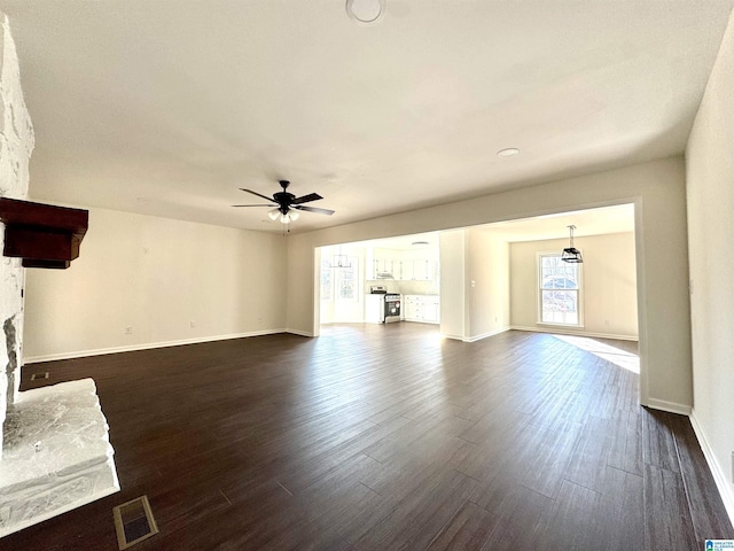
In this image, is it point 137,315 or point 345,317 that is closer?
point 137,315

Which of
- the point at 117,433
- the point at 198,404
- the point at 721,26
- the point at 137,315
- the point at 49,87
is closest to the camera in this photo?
the point at 721,26

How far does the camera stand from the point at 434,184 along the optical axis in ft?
12.9

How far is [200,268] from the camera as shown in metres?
6.61

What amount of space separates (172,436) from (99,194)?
3975mm

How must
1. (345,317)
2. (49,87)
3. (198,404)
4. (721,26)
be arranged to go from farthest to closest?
(345,317) → (198,404) → (49,87) → (721,26)

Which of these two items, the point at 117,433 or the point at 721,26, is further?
the point at 117,433

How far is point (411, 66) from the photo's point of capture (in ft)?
5.95

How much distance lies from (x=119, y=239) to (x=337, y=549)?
6.29 meters

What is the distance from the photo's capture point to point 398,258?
36.1 ft

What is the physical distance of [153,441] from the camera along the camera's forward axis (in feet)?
8.04

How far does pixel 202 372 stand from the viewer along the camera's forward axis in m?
4.35

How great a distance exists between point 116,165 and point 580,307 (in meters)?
9.40

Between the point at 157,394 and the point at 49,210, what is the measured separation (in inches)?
99.4

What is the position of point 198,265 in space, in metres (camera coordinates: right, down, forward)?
(-3.63, -0.21, 6.59)

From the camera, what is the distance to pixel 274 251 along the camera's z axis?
793cm

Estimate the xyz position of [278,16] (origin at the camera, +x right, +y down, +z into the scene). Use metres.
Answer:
(-0.43, -1.26, 1.49)

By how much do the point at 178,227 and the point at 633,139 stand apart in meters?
7.20

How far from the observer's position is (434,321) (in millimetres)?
9609

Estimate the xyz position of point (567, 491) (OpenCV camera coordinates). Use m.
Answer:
(1.22, 1.32, 1.86)

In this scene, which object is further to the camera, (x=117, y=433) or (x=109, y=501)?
(x=117, y=433)

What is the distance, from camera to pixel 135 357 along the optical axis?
515 centimetres

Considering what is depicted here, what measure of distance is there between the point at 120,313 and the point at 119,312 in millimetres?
28
